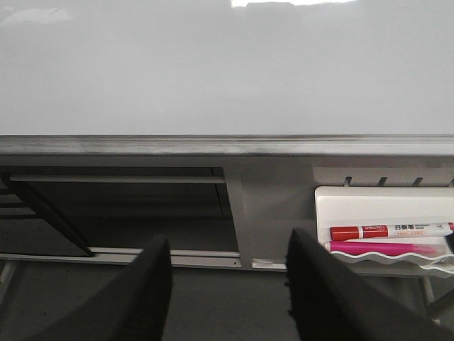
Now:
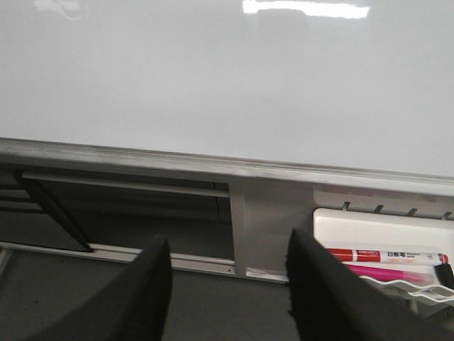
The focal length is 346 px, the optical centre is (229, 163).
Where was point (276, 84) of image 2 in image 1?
[260, 50]
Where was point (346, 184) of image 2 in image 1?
[344, 152]
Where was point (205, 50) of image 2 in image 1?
[182, 20]
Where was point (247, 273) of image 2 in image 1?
[254, 265]
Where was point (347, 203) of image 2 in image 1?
[349, 178]
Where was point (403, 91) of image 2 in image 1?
[397, 44]
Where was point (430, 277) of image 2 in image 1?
[441, 248]
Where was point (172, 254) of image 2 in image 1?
[175, 252]
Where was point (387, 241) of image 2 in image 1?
[394, 215]
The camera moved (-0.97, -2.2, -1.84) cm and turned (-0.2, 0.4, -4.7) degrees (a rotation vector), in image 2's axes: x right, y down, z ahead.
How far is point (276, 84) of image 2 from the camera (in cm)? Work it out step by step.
Same point in image 1: (260, 50)
Lens distortion: small
Without the rotation = (260, 50) rotated by (0.2, -0.4, 4.7) degrees = (267, 52)
Parallax in y = 52 - 84 = -32 px
Pixels from centre = 52 - 163 = -111 px
Depth = (focal length * move down - pixels from centre * move ahead) / parallax = (346 * (-2.2) - (-111) * (-1.84)) / (-32) = (-761.2 - 204.24) / (-32) = -965.44 / (-32) = 30.2 cm
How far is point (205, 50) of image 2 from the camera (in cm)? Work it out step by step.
Same point in image 1: (182, 20)
Lens distortion: small
Without the rotation = (182, 20) rotated by (0.2, -0.4, 4.7) degrees = (191, 15)
Parallax in y = 15 - 50 = -35 px
Pixels from centre = 15 - 163 = -148 px
Depth = (focal length * move down - pixels from centre * move ahead) / parallax = (346 * (-2.2) - (-148) * (-1.84)) / (-35) = (-761.2 - 272.32) / (-35) = -1033.52 / (-35) = 29.5 cm
